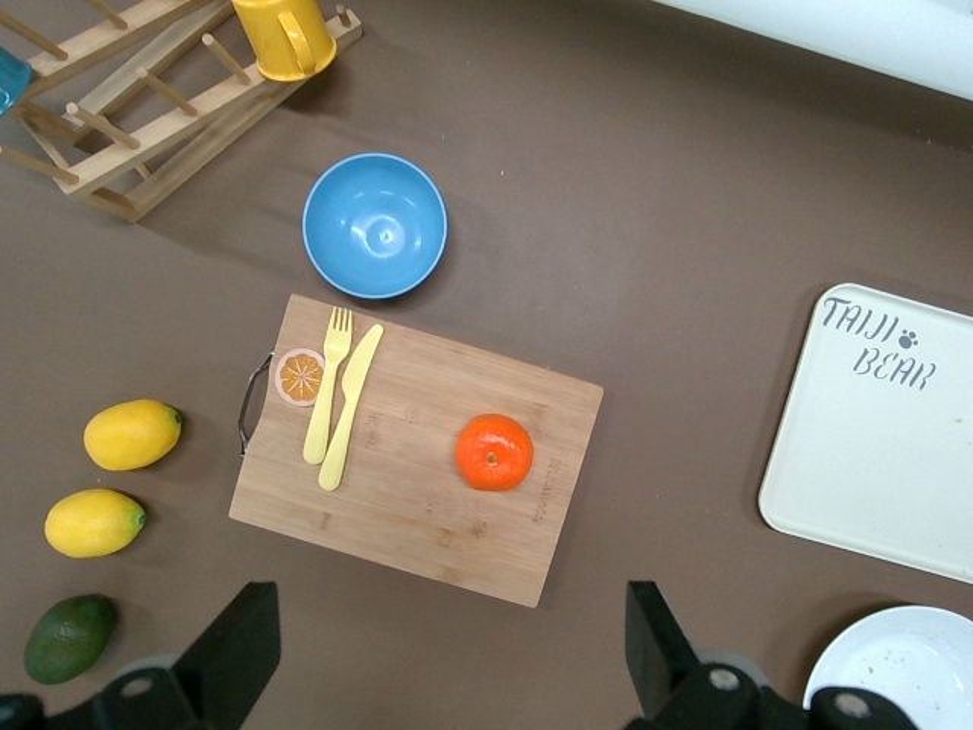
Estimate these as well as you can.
Query: For the fingertips, which is closer: the small bright orange near (494, 447) or the cutting board near (403, 510)?
Result: small bright orange
